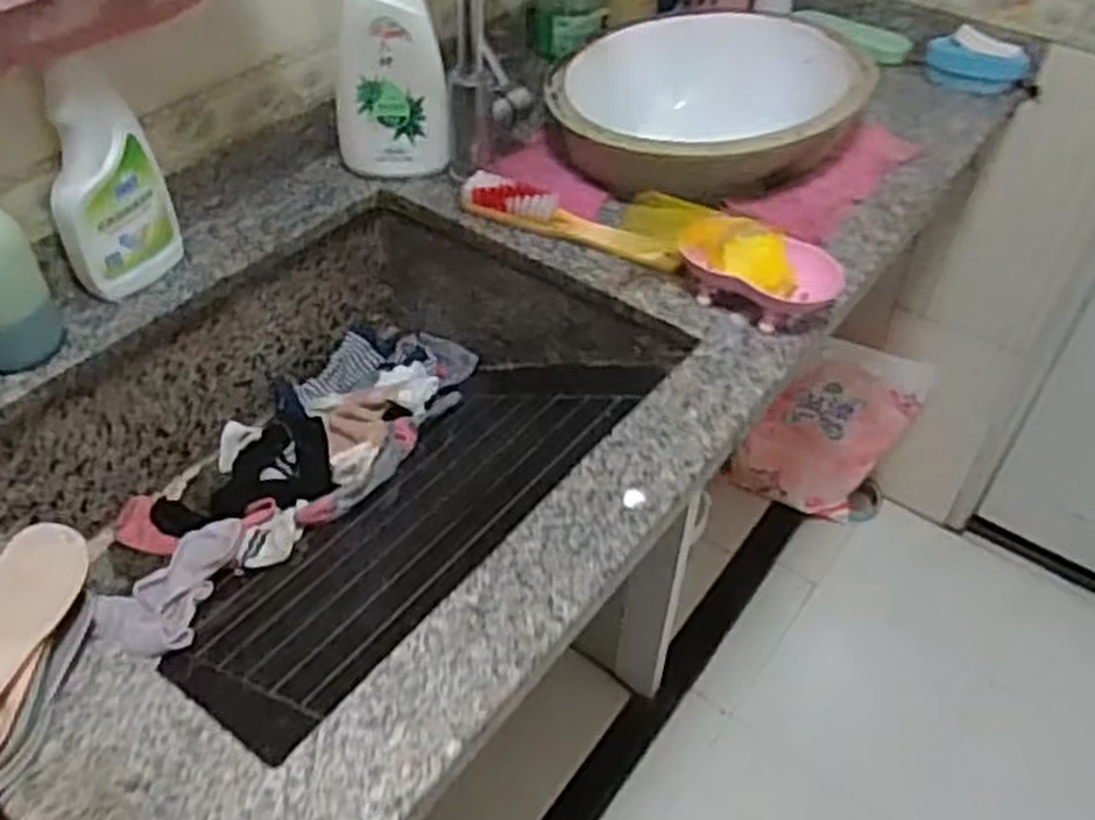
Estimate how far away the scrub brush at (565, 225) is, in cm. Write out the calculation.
Edges: (462, 188), (678, 253)
Real size parallel to the image plane ≈ 22.4 cm
Size in the image = √((678 − 462)² + (253 − 188)²) = 226 px
Focal length ≈ 930 px
Distance from the camera = focal length × real size / size in the image = 930 × 22.4 / 226 = 92.2 cm
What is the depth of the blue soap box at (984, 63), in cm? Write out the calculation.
Edges: (926, 46), (1029, 75)
Real size parallel to the image plane ≈ 13.6 cm
Size in the image = √((1029 − 926)² + (75 − 46)²) = 107 px
Distance from the camera = focal length × real size / size in the image = 930 × 13.6 / 107 = 118.2 cm
